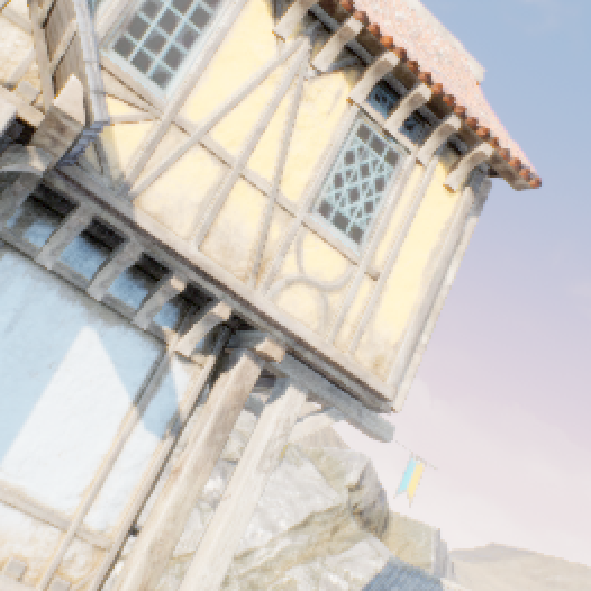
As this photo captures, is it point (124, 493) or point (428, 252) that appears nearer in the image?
point (124, 493)

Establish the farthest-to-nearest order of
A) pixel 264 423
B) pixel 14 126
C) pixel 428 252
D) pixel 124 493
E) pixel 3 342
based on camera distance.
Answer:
pixel 428 252 → pixel 264 423 → pixel 124 493 → pixel 3 342 → pixel 14 126

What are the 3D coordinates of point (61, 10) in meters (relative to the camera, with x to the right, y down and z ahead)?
(-1.64, -2.00, 4.80)

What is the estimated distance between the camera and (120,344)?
6.49 m

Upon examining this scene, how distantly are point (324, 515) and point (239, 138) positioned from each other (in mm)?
36832

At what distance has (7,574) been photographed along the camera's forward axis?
588 cm

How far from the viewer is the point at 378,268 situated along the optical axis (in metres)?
7.42

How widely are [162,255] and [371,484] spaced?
40.0m

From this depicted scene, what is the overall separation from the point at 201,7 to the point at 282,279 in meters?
2.62

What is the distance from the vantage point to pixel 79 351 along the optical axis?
6.29 m

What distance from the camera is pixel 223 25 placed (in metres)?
6.47

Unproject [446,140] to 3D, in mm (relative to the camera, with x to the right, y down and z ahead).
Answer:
(1659, -1750, 7973)

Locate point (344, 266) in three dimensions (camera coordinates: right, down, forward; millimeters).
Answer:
(479, -318, 7185)

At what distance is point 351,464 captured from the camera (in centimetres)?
4355

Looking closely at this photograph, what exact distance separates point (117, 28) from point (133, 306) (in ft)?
8.11

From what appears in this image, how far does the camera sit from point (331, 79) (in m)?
7.18

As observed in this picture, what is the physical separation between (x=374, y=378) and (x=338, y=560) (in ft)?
112

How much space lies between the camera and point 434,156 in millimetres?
7866

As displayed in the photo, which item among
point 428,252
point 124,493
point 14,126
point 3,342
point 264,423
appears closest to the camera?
point 14,126

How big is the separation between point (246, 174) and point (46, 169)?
1.90 metres

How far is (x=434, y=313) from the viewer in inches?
313

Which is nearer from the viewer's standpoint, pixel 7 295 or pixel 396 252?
pixel 7 295

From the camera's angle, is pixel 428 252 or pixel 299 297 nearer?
pixel 299 297
